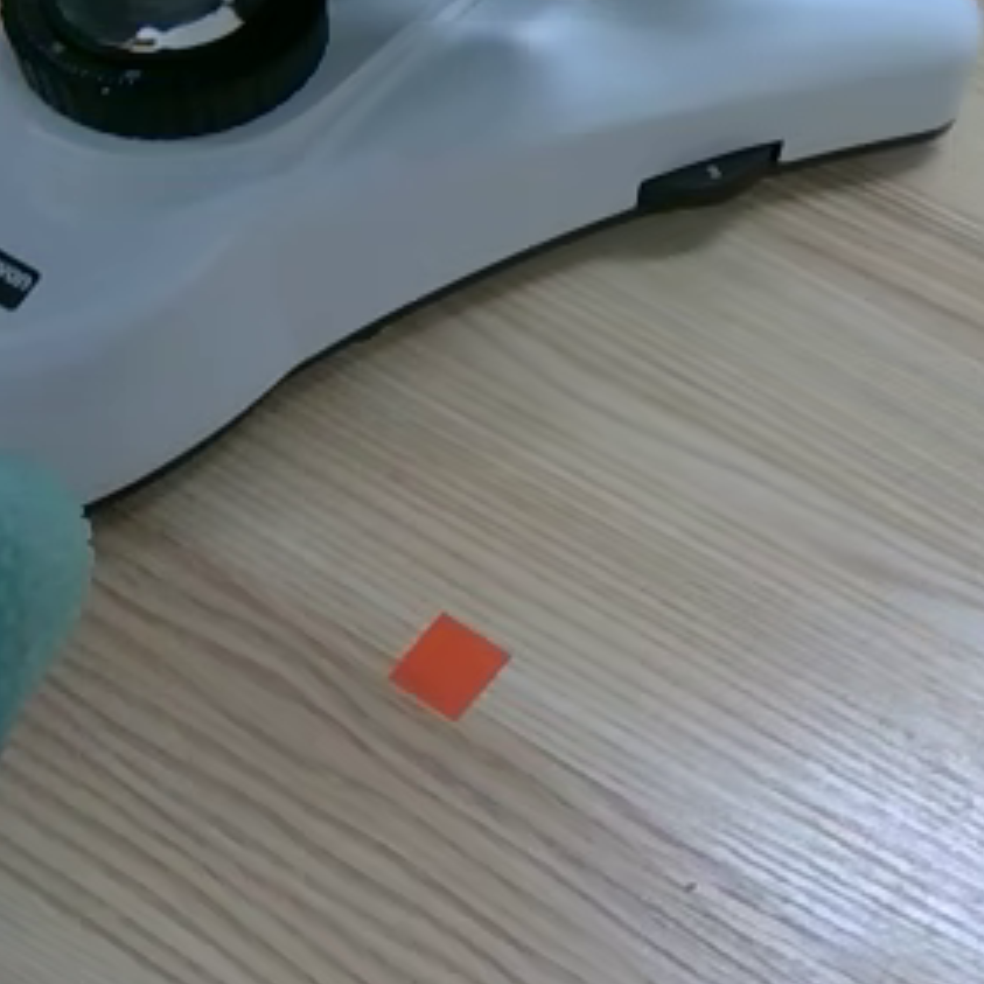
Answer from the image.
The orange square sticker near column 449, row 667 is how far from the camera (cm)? approximately 30.4 centimeters
